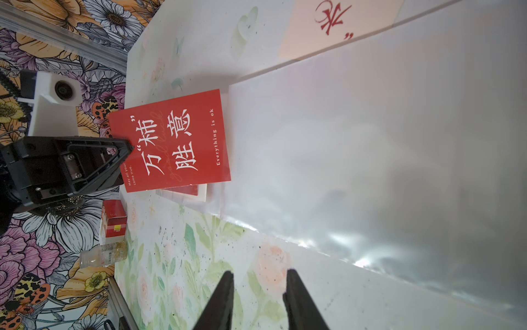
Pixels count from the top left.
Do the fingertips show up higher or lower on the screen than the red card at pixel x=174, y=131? Lower
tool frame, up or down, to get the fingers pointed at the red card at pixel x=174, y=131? Up
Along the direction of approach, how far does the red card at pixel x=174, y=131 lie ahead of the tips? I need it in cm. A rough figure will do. About 15 centimeters
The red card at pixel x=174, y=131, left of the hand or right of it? Left
